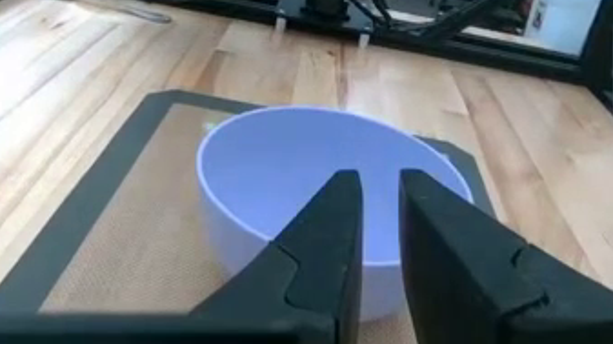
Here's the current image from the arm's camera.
The bowl at (x=279, y=148) lies to the gripper's left.
The bowl at (x=279, y=148) sits 37.2 centimetres from the camera.
